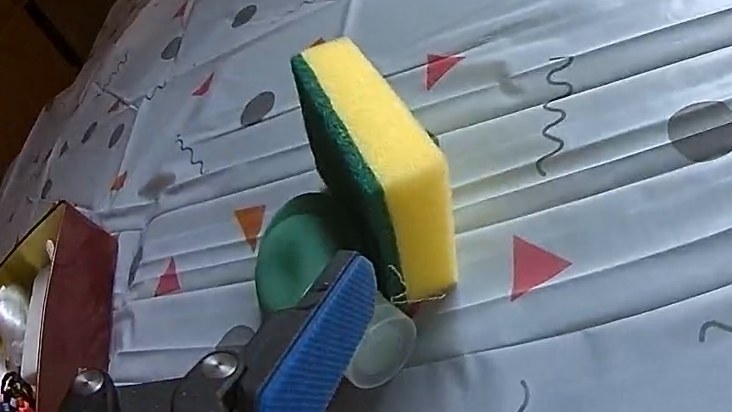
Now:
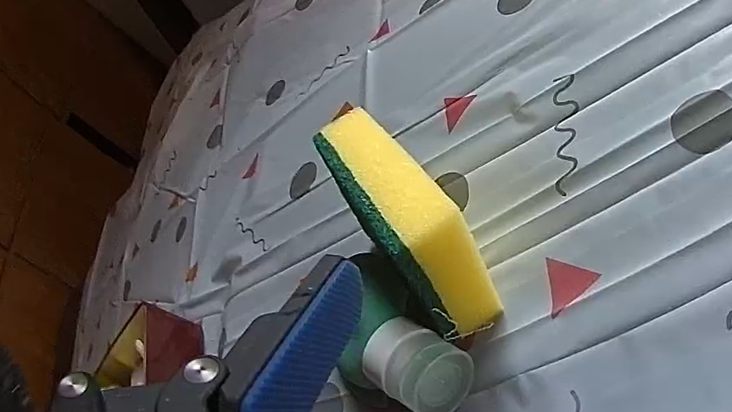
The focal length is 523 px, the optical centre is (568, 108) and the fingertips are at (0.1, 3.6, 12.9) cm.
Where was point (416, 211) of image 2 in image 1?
[398, 154]
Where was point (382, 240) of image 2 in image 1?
[355, 177]
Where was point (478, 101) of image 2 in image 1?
[465, 64]
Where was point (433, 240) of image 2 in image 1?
[411, 188]
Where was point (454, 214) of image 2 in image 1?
[439, 165]
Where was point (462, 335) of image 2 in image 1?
[410, 300]
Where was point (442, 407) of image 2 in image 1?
[376, 375]
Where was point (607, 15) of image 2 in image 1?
[615, 8]
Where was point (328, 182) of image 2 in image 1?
[289, 113]
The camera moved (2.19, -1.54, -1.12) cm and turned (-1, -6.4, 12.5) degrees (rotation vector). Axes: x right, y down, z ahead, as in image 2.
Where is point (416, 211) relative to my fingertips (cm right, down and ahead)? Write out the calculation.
Match in image 1: (398, 154)
Lens distortion: small
With the camera's turn undone = (398, 154) rotated by (1, 6.4, -12.5) degrees = (473, 172)
Disparity in x = 473 - 416 = 57 px
Pixels from centre = 473 - 568 = -95 px
Depth = (focal length · move right - pixels from centre · move ahead) / disparity = (523 · 2.19 - (-95) · (-1.12)) / 57 = (1145.37 - 106.4) / 57 = 1038.97 / 57 = 18.2 cm
Right of the camera ≈ -5.5 cm
Down from the camera ≈ 3.8 cm
Offset = (right, down, depth) - fingertips = (-5.5, 3.8, 18.2) - (0.1, 3.6, 12.9) = (-5.6, 0.2, 5.3) cm
Between the fingers? no
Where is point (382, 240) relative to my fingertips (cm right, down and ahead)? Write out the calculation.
Match in image 1: (355, 177)
Lens distortion: significant, but it mostly cancels in the depth
With the camera's turn undone = (355, 177) rotated by (1, 6.4, -12.5) degrees = (438, 202)
Disparity in x = 438 - 382 = 56 px
Pixels from centre = 438 - 568 = -130 px
Depth = (focal length · move right - pixels from centre · move ahead) / disparity = (523 · 2.19 - (-130) · (-1.12)) / 56 = (1145.37 - 145.6) / 56 = 999.77 / 56 = 17.9 cm
Right of the camera ≈ -6.8 cm
Down from the camera ≈ 4.9 cm
Offset = (right, down, depth) - fingertips = (-6.8, 4.9, 17.9) - (0.1, 3.6, 12.9) = (-6.9, 1.3, 5.0) cm
Between the fingers? no
